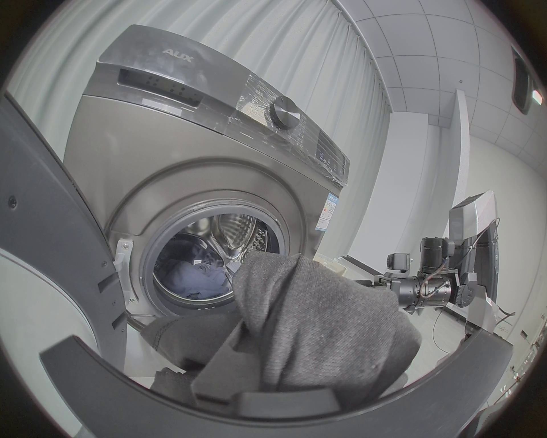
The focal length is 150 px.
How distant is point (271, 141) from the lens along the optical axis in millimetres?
232

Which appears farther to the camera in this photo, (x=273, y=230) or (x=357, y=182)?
(x=357, y=182)

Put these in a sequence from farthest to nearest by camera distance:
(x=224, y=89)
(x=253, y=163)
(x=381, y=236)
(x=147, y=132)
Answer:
(x=381, y=236), (x=253, y=163), (x=224, y=89), (x=147, y=132)

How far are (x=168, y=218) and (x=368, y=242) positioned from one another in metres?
2.66

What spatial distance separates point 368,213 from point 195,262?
2.56 metres

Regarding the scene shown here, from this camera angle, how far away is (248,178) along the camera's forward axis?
0.25 meters

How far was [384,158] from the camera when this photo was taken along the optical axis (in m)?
2.07

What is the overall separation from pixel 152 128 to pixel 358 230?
273.1 cm

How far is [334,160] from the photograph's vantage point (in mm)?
350

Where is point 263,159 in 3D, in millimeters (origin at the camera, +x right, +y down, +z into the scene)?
(-18, -100, 238)

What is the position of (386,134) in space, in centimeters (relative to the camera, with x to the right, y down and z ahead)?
(199.0, -148.3, 199.0)

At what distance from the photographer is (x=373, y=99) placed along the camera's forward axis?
4.663 feet

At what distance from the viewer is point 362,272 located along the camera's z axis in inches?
79.26

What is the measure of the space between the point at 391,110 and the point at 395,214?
1.99 meters

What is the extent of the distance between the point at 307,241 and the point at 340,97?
4.688 feet

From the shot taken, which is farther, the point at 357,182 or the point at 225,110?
the point at 357,182

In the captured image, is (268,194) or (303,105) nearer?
(268,194)

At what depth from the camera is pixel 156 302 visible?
0.21 m

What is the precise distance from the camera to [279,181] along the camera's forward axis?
0.28 metres

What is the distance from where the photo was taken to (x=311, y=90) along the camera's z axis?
0.84 metres

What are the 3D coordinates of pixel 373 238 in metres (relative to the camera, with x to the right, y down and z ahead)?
(1.638, 0.324, 2.125)

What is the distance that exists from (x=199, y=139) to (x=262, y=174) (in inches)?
4.71

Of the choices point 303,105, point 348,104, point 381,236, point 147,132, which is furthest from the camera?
point 381,236
